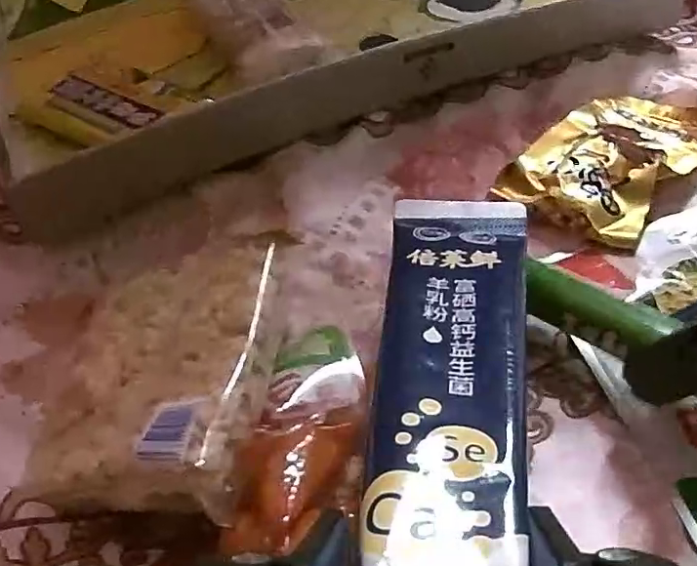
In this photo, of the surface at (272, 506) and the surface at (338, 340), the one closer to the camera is the surface at (272, 506).
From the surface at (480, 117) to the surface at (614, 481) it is 18 centimeters.
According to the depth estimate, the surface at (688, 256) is 26 centimeters from the camera.
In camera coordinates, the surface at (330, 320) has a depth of 26 centimeters.
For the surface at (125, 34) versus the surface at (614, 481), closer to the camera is the surface at (614, 481).
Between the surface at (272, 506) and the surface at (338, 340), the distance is 6 centimeters.
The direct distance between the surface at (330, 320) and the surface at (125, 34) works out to 23 centimeters.
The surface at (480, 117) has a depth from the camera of 32 centimeters.
